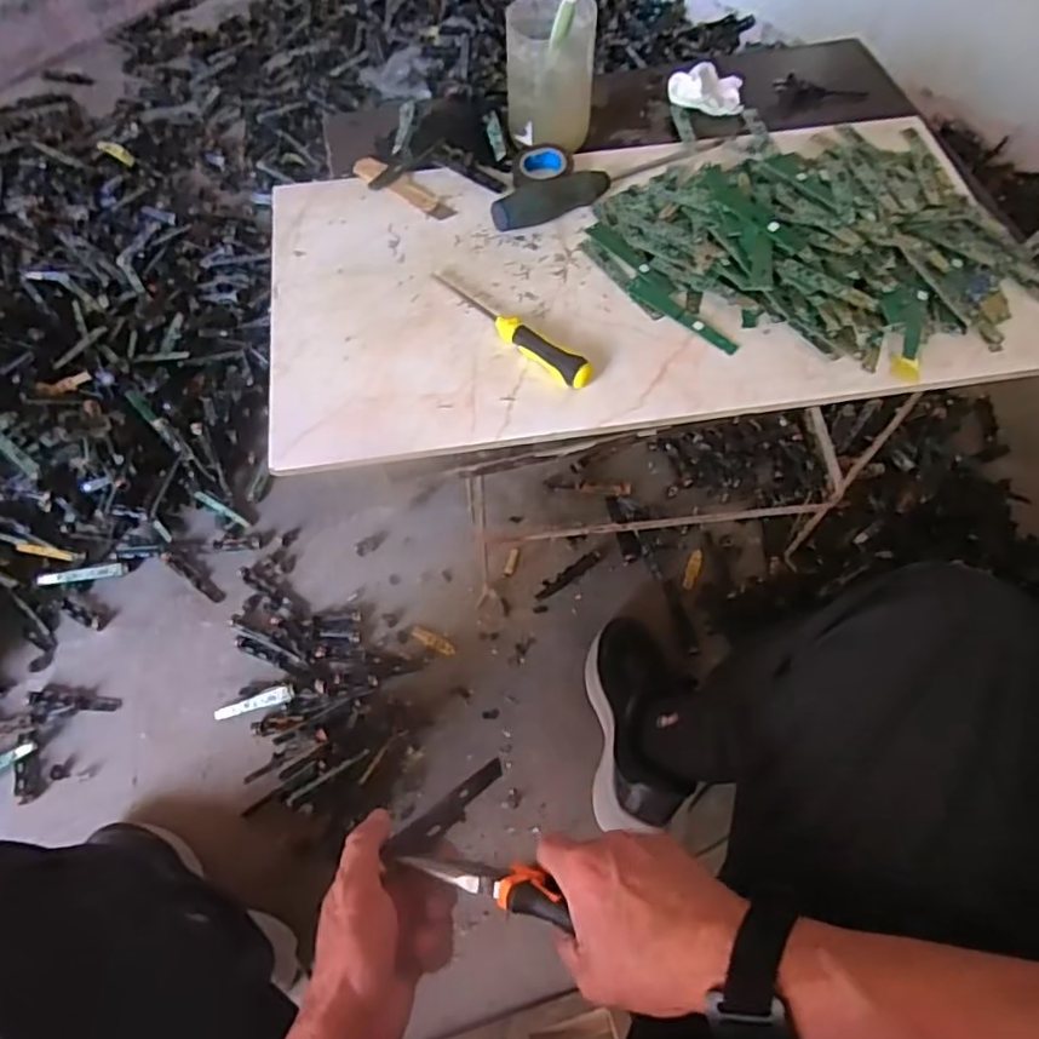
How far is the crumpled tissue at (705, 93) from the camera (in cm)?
66.5
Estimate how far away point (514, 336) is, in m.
0.514
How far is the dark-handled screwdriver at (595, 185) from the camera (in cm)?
59.3
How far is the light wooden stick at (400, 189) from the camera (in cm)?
60.9
